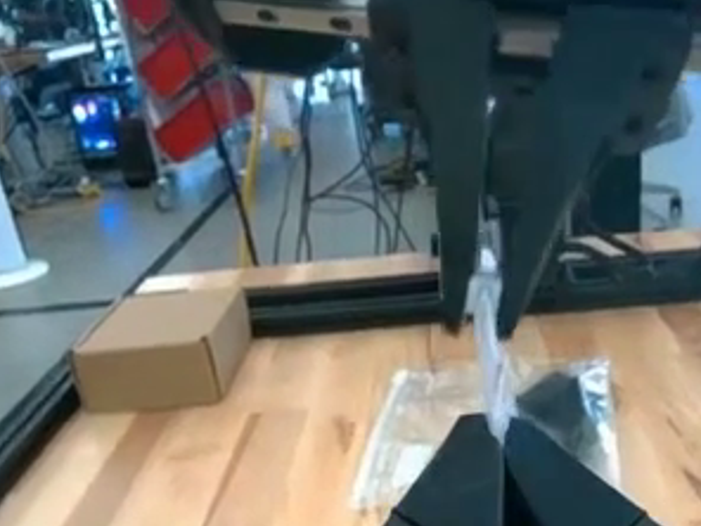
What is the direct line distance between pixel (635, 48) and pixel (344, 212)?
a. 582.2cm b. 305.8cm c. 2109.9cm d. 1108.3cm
b
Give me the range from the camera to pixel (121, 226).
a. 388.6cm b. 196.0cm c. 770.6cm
a
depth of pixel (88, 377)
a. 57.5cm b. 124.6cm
a
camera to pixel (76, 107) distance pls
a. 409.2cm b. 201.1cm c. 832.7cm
a
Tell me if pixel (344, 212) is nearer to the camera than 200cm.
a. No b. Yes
a
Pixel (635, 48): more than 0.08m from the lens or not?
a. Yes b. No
a
